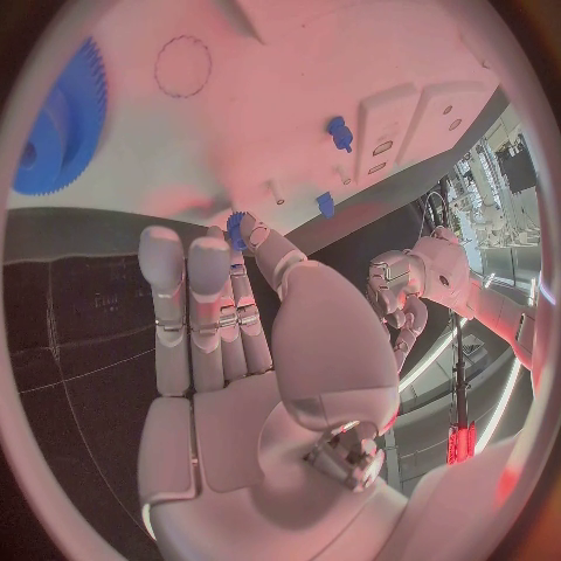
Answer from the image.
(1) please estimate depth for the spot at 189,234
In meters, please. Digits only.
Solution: 0.16
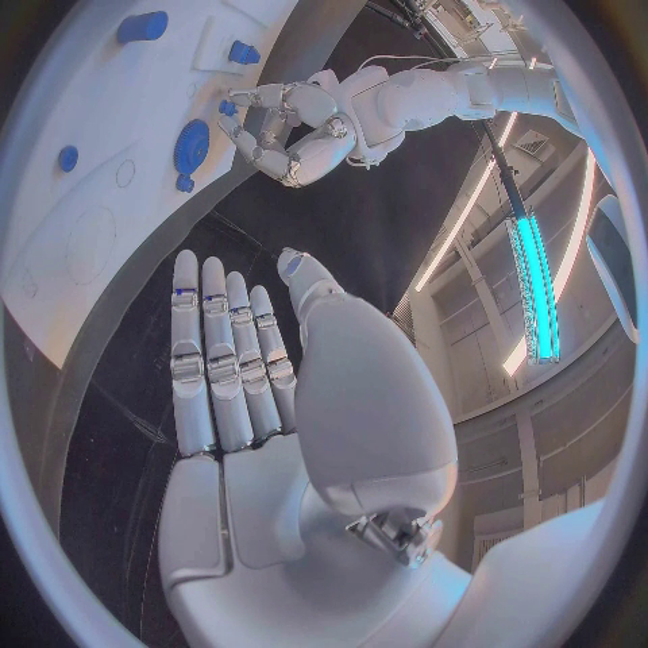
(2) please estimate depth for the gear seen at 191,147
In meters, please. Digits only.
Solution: 0.15
